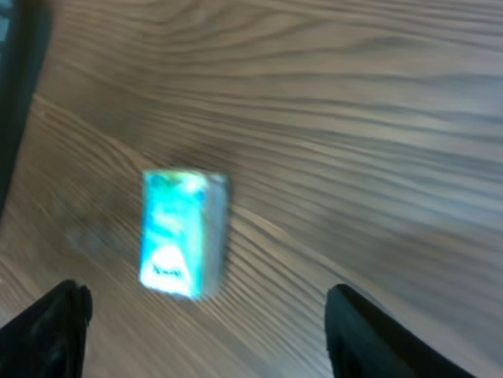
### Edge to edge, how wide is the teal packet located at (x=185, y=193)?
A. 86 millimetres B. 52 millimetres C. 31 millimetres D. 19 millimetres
B

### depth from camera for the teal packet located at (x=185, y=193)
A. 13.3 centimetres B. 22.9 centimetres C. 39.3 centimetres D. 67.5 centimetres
B

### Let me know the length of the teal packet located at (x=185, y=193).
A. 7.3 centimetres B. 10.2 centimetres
A

